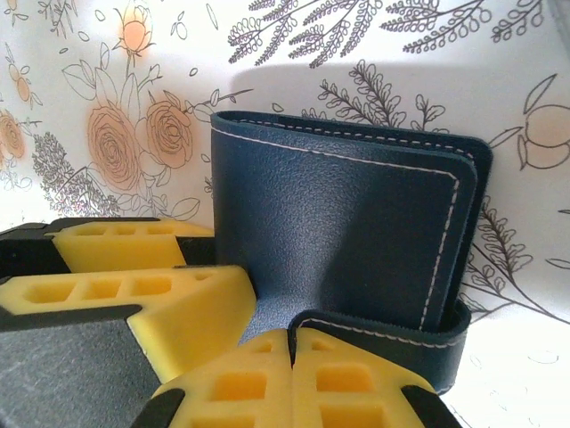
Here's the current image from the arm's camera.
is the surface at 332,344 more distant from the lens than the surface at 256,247 no
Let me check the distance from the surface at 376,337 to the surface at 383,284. about 0.013 m
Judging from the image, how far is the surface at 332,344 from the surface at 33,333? about 0.063 m
